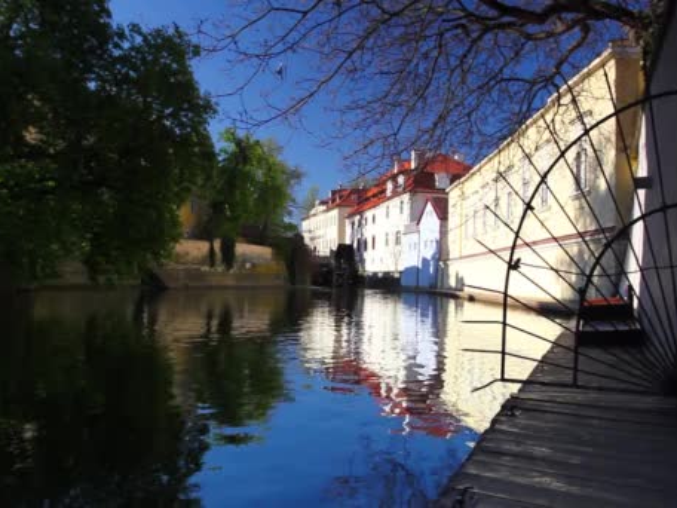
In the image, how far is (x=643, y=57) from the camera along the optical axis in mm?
9449

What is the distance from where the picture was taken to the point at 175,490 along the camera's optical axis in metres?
3.70

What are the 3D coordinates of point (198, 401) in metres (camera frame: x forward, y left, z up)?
(6.01, 1.41, -1.48)

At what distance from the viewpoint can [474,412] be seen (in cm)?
573

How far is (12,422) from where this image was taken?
5.09 m

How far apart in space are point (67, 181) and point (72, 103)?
6.87 feet

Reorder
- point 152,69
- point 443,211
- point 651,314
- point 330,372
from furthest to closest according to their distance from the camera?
point 443,211 → point 152,69 → point 330,372 → point 651,314

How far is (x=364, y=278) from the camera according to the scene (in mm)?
50547

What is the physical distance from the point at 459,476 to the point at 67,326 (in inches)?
497

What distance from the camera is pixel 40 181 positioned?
649 inches

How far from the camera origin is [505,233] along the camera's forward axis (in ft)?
82.0

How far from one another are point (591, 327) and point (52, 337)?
356 inches

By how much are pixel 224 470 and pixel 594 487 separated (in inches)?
103

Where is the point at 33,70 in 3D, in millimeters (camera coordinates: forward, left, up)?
(14564, 7396, 4444)

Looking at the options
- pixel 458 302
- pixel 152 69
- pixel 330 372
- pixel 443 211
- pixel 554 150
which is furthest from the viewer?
pixel 443 211

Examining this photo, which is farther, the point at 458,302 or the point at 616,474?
the point at 458,302

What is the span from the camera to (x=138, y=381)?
23.0 ft

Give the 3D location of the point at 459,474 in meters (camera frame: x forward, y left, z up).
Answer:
(2.28, -0.46, -0.84)

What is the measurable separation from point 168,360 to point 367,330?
228 inches

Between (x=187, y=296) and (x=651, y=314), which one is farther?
(x=187, y=296)

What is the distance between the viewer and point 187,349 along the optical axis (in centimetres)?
965

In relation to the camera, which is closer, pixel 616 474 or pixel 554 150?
pixel 616 474

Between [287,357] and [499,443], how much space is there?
655cm
